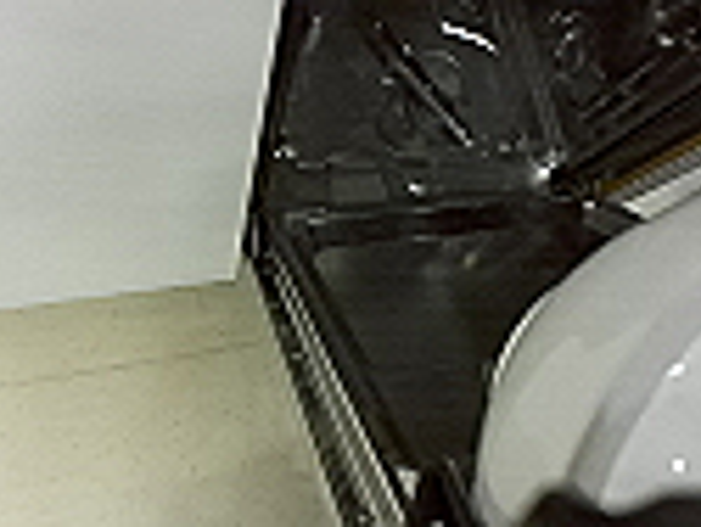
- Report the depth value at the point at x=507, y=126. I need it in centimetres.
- roughly 93.9 centimetres
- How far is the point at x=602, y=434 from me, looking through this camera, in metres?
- roughly 0.179 metres
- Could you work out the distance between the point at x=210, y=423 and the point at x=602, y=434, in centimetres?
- roughly 76.8 centimetres
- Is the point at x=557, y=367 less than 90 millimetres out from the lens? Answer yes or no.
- no
